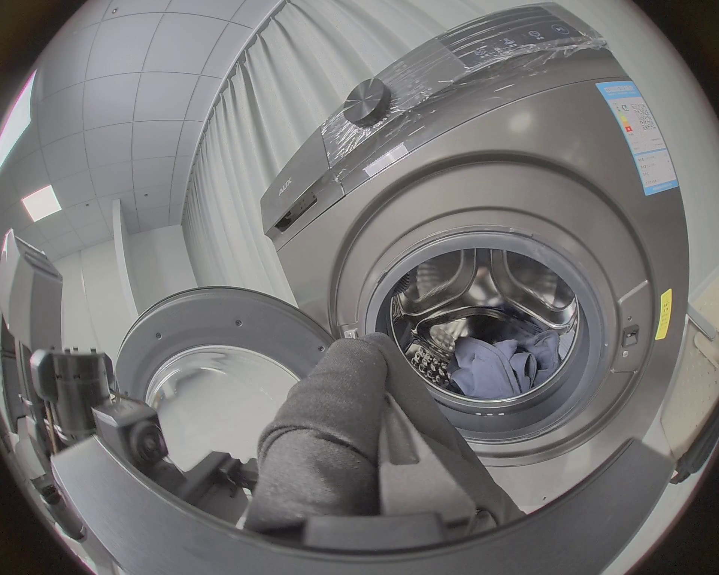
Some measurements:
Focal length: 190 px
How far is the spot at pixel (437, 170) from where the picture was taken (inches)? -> Maybe 6.8 in.
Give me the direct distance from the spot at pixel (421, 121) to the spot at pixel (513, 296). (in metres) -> roughly 0.434 m
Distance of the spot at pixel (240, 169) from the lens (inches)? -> The camera is 50.1 in from the spot at pixel (240, 169).
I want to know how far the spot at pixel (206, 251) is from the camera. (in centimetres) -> 223.7 cm from the camera.
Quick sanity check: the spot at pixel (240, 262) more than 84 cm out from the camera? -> Yes.
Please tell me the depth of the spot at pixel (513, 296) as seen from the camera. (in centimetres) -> Somewhere near 39.6 cm.
